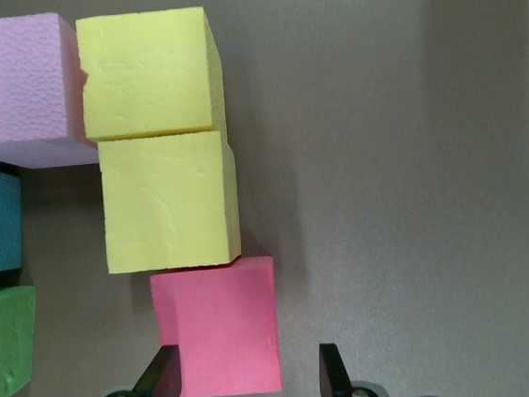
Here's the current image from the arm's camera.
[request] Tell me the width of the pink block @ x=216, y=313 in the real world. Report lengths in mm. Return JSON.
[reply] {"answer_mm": 55}
